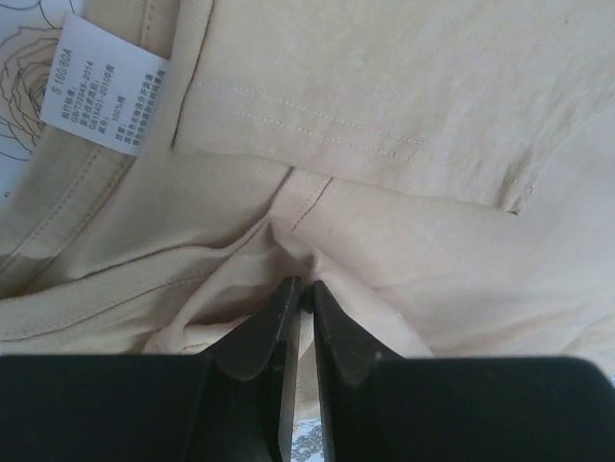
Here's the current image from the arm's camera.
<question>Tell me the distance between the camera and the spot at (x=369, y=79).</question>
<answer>14.7 cm, roughly.</answer>
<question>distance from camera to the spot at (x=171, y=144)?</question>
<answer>13.2 cm.</answer>
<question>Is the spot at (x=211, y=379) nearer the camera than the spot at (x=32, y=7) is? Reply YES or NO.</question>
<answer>YES</answer>
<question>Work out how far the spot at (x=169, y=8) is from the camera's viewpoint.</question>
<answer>Looks like 11.2 cm.</answer>
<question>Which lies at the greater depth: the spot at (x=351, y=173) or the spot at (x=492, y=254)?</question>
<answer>My answer is the spot at (x=492, y=254).</answer>
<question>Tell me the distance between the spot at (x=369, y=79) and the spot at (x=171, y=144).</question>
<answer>They're about 7.4 cm apart.</answer>
